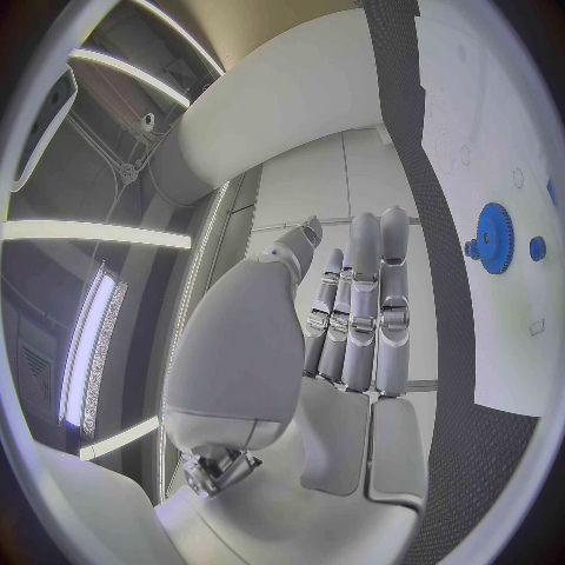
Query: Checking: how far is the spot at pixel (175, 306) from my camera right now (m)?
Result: Approximately 1.357m
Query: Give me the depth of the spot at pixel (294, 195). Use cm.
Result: Approximately 129.6cm
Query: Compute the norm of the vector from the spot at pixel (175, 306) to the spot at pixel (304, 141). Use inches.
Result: Approximately 66.0in
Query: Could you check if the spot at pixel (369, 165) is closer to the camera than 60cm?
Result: Nope
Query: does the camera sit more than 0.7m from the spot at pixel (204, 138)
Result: Yep
